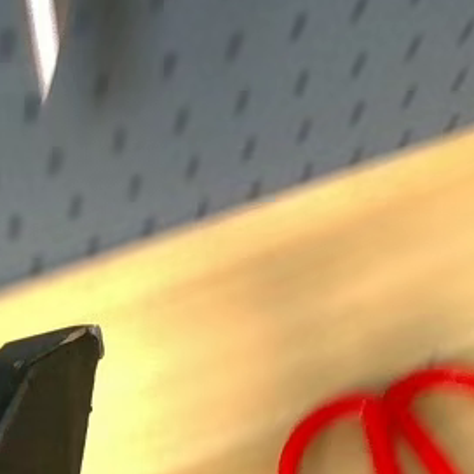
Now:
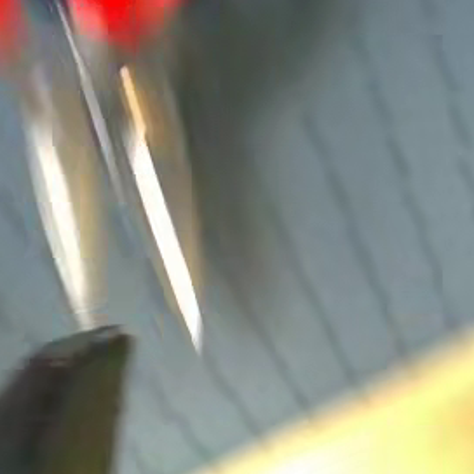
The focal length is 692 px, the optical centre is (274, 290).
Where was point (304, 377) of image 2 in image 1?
[138, 229]
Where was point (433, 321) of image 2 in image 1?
[277, 191]
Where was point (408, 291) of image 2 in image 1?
[260, 156]
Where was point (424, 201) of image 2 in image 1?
[295, 61]
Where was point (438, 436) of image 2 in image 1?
[269, 303]
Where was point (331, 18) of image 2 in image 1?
out of view
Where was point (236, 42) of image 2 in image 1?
out of view
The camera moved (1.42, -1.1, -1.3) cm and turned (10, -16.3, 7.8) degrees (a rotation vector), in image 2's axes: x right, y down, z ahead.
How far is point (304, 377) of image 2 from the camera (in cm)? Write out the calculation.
In image 1: (138, 229)
Lens distortion: small
Without the rotation = (138, 229) rotated by (-10, 16.3, -7.8) degrees = (338, 356)
Parallax in x = 338 - 304 = 34 px
Pixels from centre = 338 - 274 = 64 px
Depth = (focal length × move right - pixels from centre × move ahead) / parallax = (692 × 1.42 - 64 × (-1.3)) / 34 = (982.64 - (-83.2)) / 34 = 1065.84 / 34 = 31.3 cm
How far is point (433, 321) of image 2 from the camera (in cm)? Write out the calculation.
In image 1: (277, 191)
Lens distortion: small
Without the rotation = (277, 191) rotated by (-10, 16.3, -7.8) degrees = (473, 298)
Parallax in x = 473 - 433 = 40 px
Pixels from centre = 473 - 274 = 199 px
Depth = (focal length × move right - pixels from centre × move ahead) / parallax = (692 × 1.42 - 199 × (-1.3)) / 40 = (982.64 - (-258.7)) / 40 = 1241.34 / 40 = 31.0 cm
